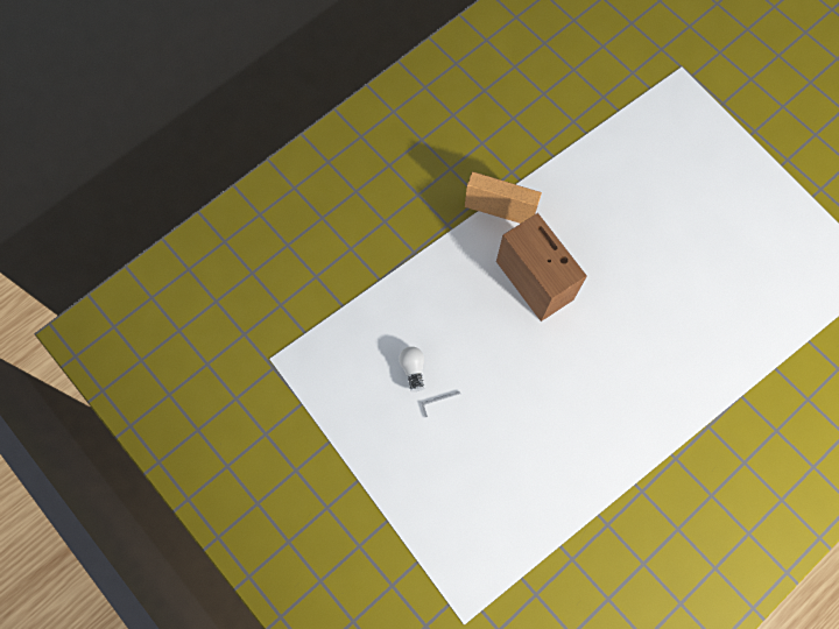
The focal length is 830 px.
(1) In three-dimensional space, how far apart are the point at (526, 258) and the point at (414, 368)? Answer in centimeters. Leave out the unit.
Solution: 16.8
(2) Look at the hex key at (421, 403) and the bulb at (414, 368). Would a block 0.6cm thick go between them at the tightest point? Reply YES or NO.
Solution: YES.
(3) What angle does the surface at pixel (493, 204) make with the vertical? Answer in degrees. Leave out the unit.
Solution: 0
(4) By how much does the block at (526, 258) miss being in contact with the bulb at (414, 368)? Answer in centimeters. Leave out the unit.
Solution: 13.3
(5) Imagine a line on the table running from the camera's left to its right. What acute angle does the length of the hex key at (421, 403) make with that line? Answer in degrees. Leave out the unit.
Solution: 17
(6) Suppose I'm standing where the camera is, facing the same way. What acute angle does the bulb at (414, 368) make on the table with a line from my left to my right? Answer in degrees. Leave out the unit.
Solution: 79
